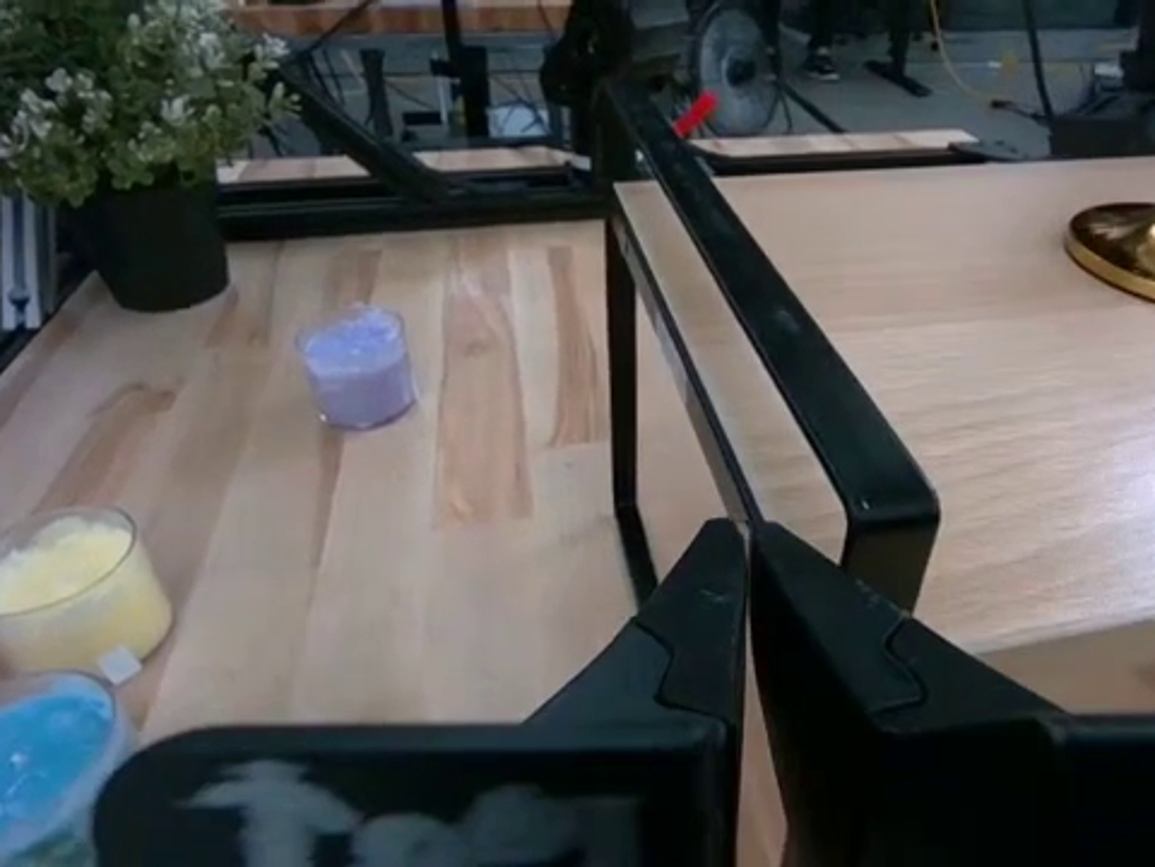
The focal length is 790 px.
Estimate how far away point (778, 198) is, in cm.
24.9
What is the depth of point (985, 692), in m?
0.063
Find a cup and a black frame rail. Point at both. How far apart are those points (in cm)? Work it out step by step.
Cup: at (61, 600), depth ≈ 24.4 cm
Black frame rail: at (874, 478), depth ≈ 9.0 cm
Gap in the image plane ≈ 22.3 cm
Depth gap = 24.4 - 9.0 = 15.4 cm
Total distance = √(gap in the image plane² + depth gap²) = √(22.3² + 15.4²) = 27.1 cm
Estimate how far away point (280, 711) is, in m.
0.261
